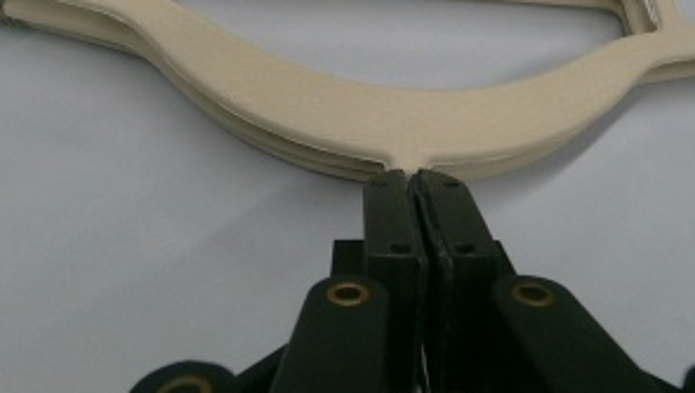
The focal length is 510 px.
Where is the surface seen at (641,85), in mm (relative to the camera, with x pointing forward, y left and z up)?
(146, -86, 32)

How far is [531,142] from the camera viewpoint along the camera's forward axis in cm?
10.7

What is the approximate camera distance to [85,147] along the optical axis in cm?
12.5

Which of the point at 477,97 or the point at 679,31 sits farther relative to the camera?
the point at 679,31

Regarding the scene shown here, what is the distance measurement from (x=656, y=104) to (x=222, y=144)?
0.397ft

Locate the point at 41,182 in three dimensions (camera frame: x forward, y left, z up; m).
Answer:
(0.120, 0.071, 0.003)

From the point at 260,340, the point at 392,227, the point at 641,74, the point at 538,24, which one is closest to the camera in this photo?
the point at 392,227

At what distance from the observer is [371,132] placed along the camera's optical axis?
0.341 feet

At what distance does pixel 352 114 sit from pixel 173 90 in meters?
0.055

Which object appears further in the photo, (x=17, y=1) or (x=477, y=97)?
(x=17, y=1)

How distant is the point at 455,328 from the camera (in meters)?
0.072

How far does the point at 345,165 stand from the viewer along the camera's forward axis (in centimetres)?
11.7

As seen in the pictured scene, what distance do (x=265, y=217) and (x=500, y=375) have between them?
0.227 feet

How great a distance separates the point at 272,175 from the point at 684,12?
5.63 inches

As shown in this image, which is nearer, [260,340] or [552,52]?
[260,340]

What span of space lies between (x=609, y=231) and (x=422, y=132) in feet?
0.187

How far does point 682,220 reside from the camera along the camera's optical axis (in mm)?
127

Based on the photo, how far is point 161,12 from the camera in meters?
0.125

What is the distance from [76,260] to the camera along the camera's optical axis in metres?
0.113

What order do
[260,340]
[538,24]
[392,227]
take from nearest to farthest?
[392,227]
[260,340]
[538,24]

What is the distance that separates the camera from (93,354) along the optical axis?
0.343 feet

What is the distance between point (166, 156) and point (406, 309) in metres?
0.078

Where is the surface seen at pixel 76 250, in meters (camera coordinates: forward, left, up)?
(0.113, 0.059, -0.012)
